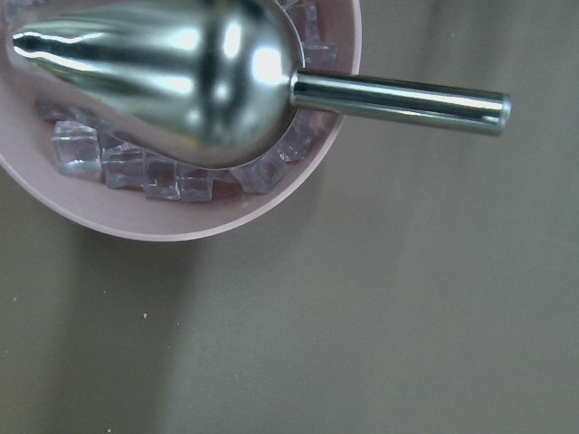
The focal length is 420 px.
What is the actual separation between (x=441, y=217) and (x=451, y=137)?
5.9cm

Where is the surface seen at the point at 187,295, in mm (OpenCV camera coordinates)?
(-78, 60, 317)

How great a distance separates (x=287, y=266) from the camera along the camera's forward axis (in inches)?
12.42

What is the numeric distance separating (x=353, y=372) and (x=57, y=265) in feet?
0.786

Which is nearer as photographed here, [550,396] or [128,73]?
[128,73]

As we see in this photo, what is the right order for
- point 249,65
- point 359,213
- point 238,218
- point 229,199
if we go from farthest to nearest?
point 359,213 > point 229,199 > point 238,218 > point 249,65

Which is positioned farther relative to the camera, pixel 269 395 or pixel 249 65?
pixel 269 395

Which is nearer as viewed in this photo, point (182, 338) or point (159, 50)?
point (159, 50)

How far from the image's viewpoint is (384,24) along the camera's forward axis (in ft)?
0.973

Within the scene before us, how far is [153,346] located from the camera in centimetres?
32.2

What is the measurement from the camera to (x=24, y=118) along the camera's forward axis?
0.235 metres

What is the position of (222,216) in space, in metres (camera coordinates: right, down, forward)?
(-0.038, 0.000, 0.230)

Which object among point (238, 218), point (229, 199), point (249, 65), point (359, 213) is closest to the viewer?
point (249, 65)

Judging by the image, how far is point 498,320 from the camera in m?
0.322

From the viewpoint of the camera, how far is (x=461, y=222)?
313 millimetres

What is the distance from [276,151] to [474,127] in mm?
104

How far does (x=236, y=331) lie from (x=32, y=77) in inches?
8.39

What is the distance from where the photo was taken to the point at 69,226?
1.018ft

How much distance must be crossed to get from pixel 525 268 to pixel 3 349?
1.326ft

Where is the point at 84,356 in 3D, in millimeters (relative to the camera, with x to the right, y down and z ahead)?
(-159, 109, 322)

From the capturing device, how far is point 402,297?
31.9cm

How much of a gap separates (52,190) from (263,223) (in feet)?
0.464

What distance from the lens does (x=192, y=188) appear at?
25.9 cm
